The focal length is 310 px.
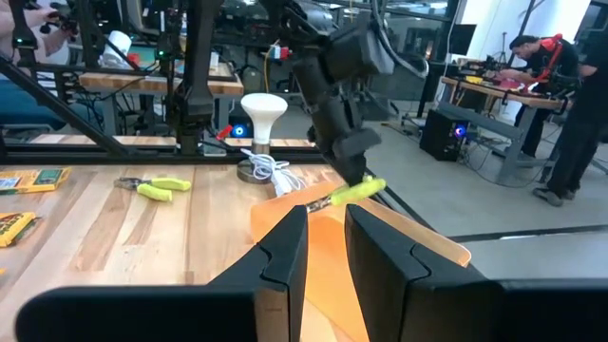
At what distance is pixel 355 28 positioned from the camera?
37.0 cm

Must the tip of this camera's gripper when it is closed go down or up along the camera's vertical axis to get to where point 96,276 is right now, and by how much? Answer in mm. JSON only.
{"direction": "down", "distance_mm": 116}

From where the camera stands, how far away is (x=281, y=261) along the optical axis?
0.222ft

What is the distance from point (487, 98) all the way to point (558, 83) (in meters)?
0.885

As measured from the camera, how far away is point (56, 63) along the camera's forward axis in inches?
58.00

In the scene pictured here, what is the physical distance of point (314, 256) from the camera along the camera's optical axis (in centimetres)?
45.5

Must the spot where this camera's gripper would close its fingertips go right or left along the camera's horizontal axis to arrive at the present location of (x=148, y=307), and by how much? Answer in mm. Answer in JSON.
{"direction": "left", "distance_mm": 28}

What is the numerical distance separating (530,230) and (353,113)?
2.467 metres

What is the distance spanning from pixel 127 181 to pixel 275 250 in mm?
610

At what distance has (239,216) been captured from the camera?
0.534 meters

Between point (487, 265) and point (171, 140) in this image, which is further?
point (487, 265)

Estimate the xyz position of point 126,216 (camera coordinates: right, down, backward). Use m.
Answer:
(-0.284, 0.078, -0.498)

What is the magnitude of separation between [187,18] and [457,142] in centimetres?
327.5

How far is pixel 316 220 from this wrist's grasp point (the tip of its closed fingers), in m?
0.435

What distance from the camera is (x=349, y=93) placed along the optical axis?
409 millimetres

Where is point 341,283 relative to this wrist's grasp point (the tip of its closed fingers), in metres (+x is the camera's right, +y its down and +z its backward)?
(0.041, 0.134, -0.298)

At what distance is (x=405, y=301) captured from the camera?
66 mm

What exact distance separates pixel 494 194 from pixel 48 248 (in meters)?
3.063

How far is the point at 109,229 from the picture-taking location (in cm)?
46.1

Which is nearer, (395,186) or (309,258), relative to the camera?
(309,258)

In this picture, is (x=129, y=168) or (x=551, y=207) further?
(x=551, y=207)

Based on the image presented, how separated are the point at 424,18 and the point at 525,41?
2.170 meters

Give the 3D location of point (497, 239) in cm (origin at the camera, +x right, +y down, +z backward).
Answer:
(131.0, 48.4, -206.8)

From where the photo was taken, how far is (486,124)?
3.032 m

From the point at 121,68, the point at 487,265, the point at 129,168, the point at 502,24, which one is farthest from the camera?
the point at 502,24

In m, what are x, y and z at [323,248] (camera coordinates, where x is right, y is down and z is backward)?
(0.032, 0.122, -0.473)

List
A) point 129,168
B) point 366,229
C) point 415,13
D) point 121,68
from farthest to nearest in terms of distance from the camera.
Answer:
point 415,13
point 121,68
point 129,168
point 366,229
